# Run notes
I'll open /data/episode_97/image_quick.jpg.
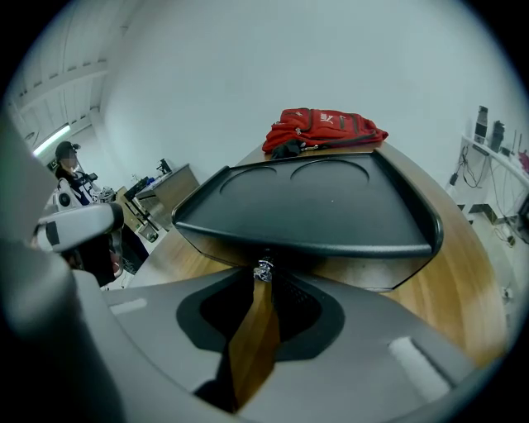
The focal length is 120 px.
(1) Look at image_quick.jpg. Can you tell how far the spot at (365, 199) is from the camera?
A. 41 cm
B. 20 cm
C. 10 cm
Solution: C
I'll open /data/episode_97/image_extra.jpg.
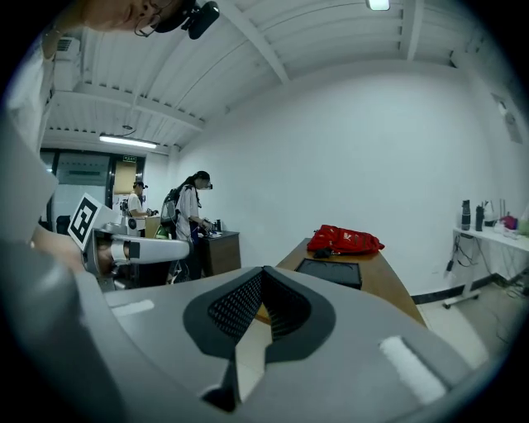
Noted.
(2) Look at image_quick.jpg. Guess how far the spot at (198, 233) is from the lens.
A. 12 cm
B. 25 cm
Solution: A
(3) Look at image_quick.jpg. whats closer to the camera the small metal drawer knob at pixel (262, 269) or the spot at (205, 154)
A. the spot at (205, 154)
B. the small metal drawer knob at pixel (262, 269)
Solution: B
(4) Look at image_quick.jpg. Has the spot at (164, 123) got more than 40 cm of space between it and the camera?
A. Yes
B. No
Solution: A
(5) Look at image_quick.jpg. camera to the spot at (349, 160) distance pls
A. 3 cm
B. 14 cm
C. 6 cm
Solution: B
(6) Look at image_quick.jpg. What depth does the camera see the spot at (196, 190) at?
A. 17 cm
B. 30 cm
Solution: A
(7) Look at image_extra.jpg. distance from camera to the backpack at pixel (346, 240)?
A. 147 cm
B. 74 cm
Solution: B
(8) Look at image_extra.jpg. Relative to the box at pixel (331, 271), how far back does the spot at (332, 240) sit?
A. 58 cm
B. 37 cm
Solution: B
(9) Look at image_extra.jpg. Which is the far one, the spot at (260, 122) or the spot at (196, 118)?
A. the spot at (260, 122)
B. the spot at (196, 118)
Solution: B
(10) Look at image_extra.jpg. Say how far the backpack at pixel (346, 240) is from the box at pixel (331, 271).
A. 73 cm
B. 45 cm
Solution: B
